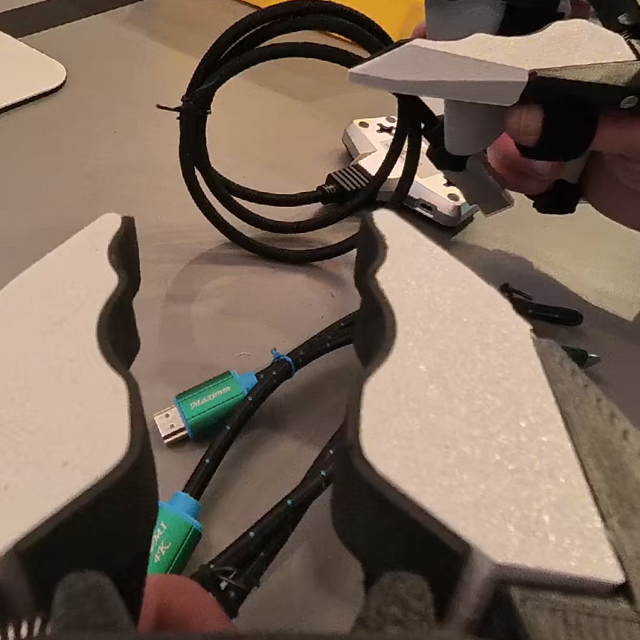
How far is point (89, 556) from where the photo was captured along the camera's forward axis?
0.07m

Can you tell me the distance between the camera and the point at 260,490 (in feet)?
0.74

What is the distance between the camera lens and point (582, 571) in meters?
0.07

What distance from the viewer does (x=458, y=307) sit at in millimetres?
101

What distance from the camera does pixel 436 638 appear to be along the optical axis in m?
0.06

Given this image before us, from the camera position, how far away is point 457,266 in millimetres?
110
